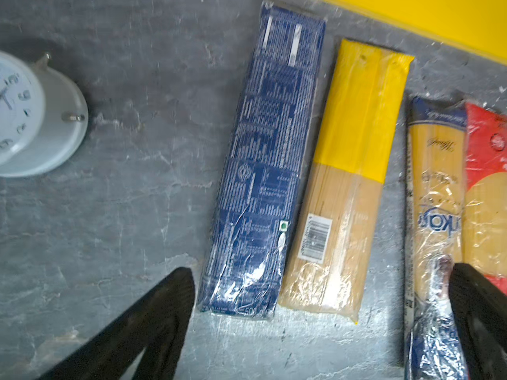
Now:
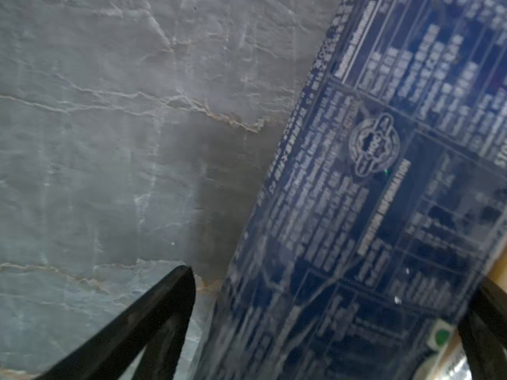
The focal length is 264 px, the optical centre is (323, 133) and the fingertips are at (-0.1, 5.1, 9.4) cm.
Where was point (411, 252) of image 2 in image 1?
[263, 198]
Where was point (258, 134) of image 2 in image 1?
[210, 187]
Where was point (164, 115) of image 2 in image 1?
[170, 191]
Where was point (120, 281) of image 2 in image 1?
[157, 272]
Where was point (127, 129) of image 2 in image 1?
[155, 201]
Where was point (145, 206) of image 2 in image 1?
[166, 232]
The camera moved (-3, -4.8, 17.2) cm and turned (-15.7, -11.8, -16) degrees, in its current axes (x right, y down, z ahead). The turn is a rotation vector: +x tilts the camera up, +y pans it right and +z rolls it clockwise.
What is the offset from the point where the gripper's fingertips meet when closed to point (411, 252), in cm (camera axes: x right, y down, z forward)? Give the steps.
In image 1: (263, 198)
Lens distortion: small, but non-square pixels can throw off triangulation
Depth by eye ≈ 6.5 cm
Right of the camera ≈ 2.2 cm
Down from the camera ≈ 2.7 cm
From the fingertips = (right, down, depth) − fingertips = (2.2, 2.7, 6.5) − (-0.1, 5.1, 9.4) = (2.3, -2.4, -2.9) cm
Between the fingers? no
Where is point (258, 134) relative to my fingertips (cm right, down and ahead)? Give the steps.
In image 1: (210, 187)
Lens distortion: small, but non-square pixels can throw off triangulation
Depth by eye ≈ 10.0 cm
Right of the camera = (x − centre x) × depth / focal length = (258 − 323) × 10.0 / 264 = -2.5 cm
Down from the camera = (y − centre y) × depth / focal length = (134 − 133) × 10.0 / 264 = 0.0 cm
From the fingertips = (right, down, depth) − fingertips = (-2.5, 0.0, 10.0) − (-0.1, 5.1, 9.4) = (-2.4, -5.1, 0.6) cm
Between the fingers? no
